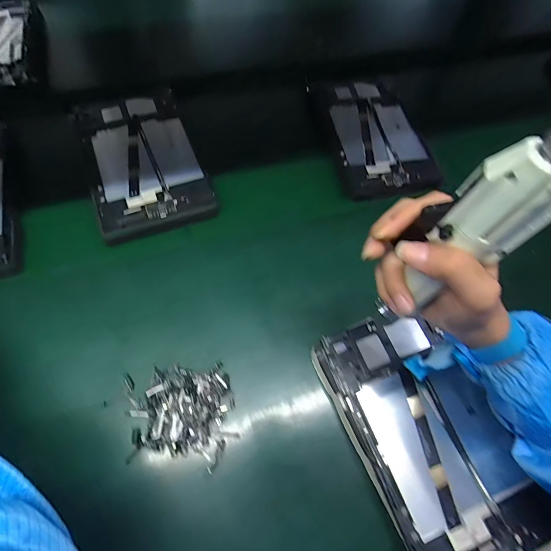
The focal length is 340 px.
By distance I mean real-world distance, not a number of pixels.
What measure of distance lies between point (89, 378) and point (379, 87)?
2.078ft

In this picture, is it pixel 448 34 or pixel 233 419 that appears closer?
pixel 233 419

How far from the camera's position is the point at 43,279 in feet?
1.308

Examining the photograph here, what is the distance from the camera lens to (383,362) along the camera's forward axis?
1.218 feet

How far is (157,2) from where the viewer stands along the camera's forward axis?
941mm

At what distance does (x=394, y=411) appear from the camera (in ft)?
1.182

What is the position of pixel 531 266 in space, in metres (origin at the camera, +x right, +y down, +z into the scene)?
(0.372, -0.012, 0.493)

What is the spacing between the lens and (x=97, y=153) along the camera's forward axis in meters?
0.489

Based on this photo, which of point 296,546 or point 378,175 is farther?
point 378,175

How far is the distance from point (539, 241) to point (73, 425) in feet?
2.063

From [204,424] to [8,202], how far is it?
378 millimetres

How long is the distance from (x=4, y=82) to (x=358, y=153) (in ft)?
1.845

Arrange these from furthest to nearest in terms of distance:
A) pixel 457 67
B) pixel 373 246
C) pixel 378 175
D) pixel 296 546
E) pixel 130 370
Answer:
pixel 457 67
pixel 378 175
pixel 130 370
pixel 296 546
pixel 373 246

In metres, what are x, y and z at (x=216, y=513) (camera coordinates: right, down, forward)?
(-0.057, 0.230, 0.329)

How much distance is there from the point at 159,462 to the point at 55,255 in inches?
10.73

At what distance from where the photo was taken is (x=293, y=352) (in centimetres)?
39.4

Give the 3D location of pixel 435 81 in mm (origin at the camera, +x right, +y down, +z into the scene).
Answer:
(567, -688, 1204)

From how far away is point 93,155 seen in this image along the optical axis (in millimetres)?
486

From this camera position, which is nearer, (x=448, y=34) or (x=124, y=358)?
(x=124, y=358)

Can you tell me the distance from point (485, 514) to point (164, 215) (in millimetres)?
472

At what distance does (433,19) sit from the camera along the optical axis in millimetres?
1205

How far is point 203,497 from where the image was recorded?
0.330 m

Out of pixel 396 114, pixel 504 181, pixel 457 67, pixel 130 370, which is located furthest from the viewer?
pixel 457 67
